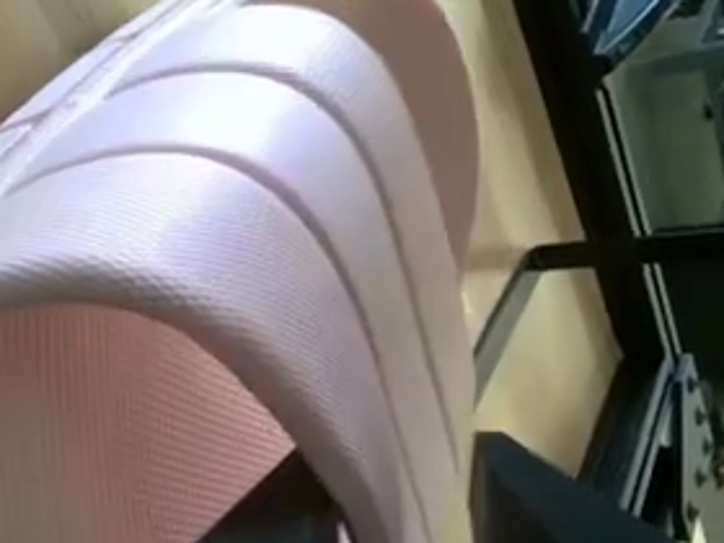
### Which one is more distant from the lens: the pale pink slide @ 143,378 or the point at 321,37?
the pale pink slide @ 143,378

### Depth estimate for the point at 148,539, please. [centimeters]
15.6 cm

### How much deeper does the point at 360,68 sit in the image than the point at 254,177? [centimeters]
3.1 cm

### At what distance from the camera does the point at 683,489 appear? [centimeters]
37.0 cm

